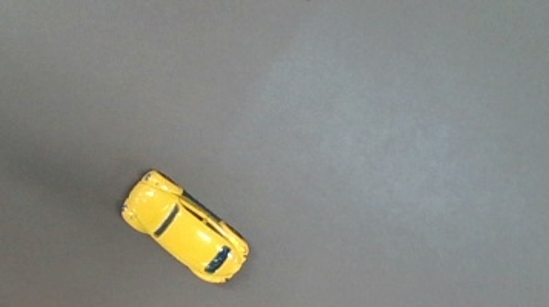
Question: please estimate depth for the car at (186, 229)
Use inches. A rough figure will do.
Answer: Somewhere near 17in.

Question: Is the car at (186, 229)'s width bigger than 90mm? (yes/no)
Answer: no

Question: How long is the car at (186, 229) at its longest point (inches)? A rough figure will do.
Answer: Approximately 4in.

